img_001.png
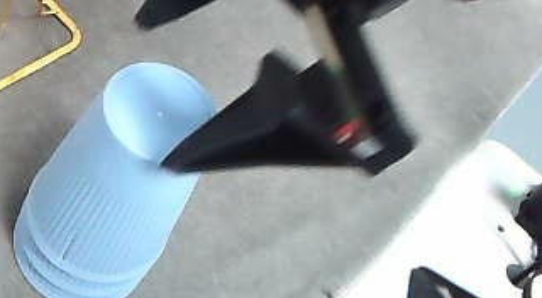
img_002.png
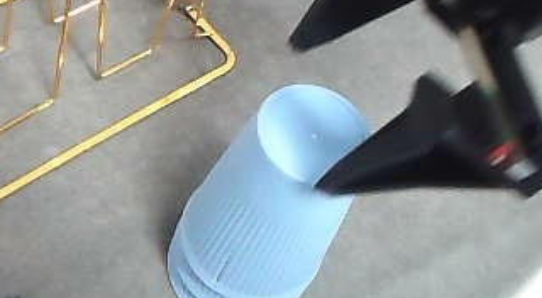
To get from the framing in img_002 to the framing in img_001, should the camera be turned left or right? right
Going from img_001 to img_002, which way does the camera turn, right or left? left
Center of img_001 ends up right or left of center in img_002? right
